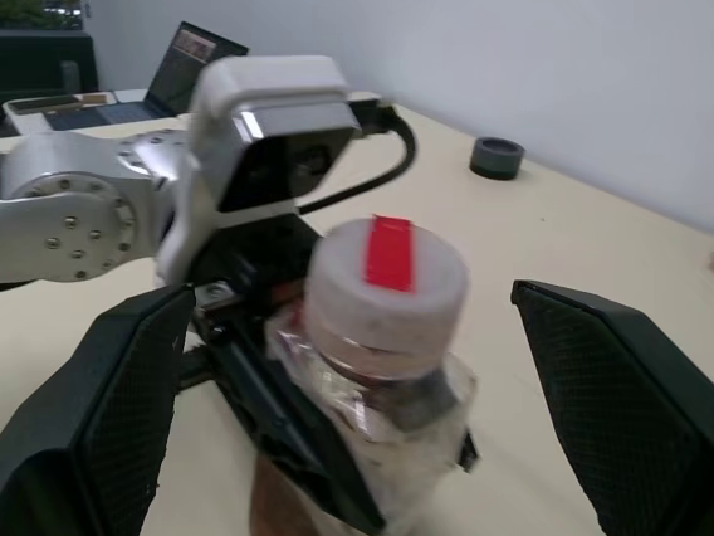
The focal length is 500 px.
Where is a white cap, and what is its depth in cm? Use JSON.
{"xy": [377, 330], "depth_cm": 12.0}
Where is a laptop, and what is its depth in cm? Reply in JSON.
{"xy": [195, 47], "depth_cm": 117.8}
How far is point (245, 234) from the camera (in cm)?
19.0
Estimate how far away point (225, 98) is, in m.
0.14
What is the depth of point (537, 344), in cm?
9.6
